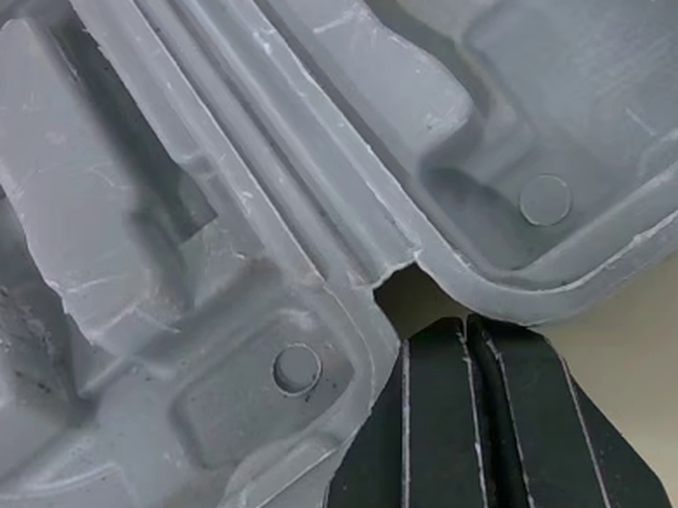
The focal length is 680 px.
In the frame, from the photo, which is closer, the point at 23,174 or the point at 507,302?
the point at 507,302

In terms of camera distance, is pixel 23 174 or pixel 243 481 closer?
pixel 243 481

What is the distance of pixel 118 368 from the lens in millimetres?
111

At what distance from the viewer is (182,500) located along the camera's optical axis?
0.104 m

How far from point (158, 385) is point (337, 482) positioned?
0.053m

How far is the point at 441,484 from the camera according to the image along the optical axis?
6.0cm

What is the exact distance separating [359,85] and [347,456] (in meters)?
0.055

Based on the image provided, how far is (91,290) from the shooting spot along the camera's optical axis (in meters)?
0.108

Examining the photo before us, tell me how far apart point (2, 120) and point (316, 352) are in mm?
70

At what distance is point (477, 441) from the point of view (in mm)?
65

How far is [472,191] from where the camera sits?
96mm

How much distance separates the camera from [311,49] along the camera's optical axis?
0.104m

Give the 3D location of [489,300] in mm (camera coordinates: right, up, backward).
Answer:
(19, -6, -83)

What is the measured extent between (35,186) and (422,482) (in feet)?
0.285

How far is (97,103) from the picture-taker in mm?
120

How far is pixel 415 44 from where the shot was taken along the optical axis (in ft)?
0.341

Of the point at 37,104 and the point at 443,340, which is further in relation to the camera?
the point at 37,104

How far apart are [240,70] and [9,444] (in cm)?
6.9

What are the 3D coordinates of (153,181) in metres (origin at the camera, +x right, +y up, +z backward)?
(-0.030, 0.012, -0.113)

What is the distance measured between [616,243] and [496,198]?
0.020m

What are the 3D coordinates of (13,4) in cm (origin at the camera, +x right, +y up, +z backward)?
(-6.3, 4.8, -14.1)
